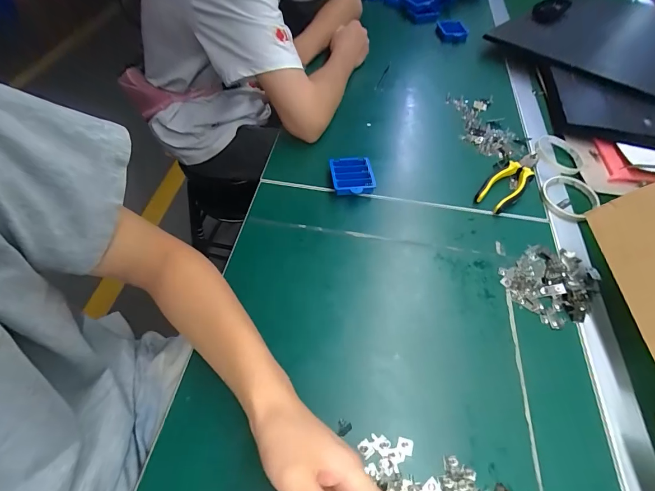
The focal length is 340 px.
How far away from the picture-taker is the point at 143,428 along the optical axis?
0.440 metres

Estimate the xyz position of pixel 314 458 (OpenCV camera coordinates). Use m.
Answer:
(-0.009, 0.152, 0.241)

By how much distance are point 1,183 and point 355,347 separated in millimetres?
338

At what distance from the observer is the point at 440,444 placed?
0.337 metres

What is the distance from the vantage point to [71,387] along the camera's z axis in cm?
35.5

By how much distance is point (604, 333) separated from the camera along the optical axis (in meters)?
0.415

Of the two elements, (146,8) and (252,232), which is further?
(146,8)

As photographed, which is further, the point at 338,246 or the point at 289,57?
the point at 289,57

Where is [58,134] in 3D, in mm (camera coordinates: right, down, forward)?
(-197, -81, 248)

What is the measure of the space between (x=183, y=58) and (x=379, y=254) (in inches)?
22.02

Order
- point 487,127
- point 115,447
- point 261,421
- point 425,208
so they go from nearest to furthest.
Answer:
point 261,421 → point 115,447 → point 425,208 → point 487,127

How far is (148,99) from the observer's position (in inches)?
30.22

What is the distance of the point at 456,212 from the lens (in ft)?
1.686

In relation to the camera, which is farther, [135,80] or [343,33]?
[135,80]

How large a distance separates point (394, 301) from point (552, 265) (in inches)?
8.79

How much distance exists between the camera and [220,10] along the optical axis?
54.8 centimetres

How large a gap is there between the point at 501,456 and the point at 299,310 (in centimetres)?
25.4

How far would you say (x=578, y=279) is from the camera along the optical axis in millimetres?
447

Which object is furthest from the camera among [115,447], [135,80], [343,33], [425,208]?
[135,80]

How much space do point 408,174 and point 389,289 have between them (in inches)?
9.54

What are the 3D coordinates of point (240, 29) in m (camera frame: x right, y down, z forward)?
(-0.141, -0.348, 0.549)

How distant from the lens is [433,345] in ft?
1.305

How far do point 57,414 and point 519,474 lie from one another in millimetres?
434
